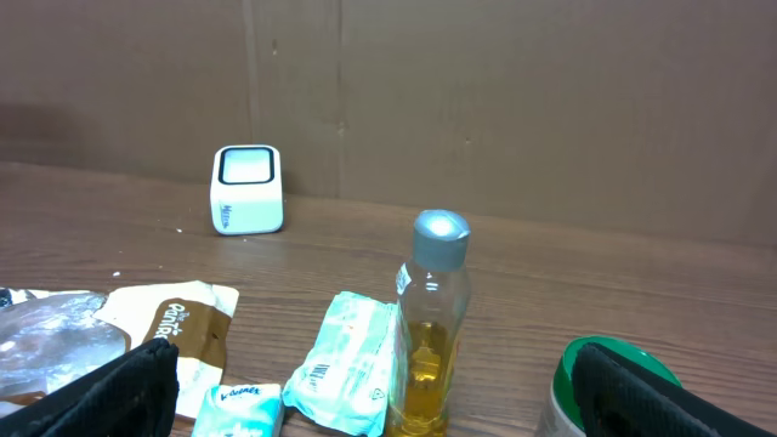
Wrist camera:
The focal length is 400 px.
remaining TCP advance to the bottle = 105mm.
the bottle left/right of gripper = Right.
